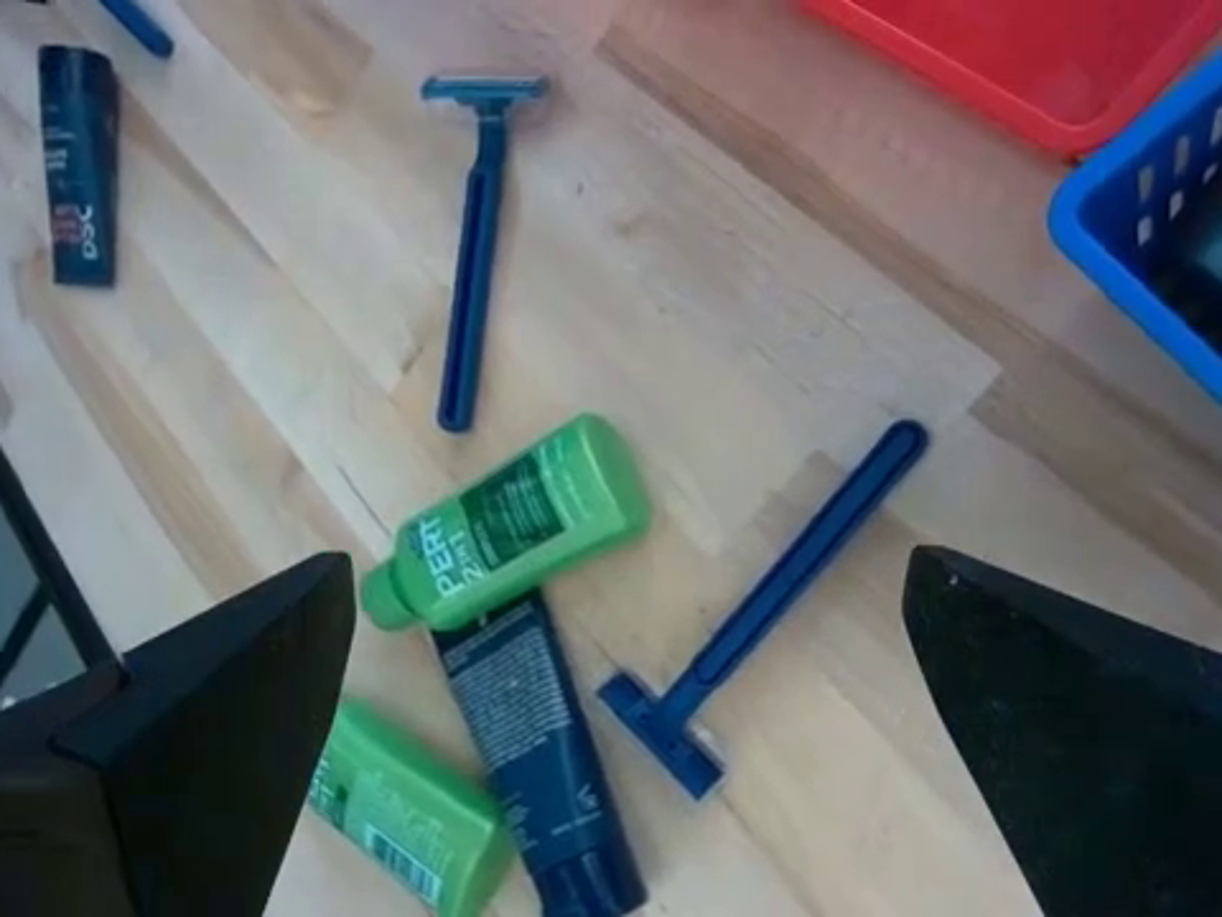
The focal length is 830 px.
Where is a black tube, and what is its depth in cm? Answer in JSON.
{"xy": [535, 750], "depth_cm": 23.9}
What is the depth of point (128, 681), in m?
0.070
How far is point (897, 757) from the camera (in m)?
0.209
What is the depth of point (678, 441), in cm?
24.1
